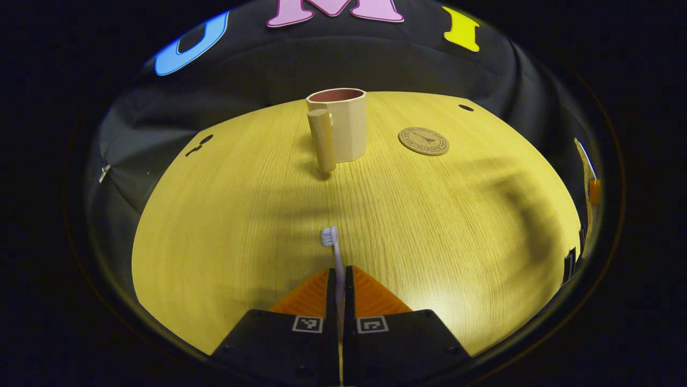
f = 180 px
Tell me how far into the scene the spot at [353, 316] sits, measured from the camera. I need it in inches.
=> 2.7 inches
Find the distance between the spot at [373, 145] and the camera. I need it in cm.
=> 25.4 centimetres
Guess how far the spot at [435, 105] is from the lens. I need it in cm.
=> 38.0 centimetres
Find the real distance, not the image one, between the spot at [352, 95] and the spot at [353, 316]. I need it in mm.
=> 264 millimetres
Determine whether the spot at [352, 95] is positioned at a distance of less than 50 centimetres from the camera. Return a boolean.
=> True
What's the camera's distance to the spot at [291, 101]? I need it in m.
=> 0.450 metres
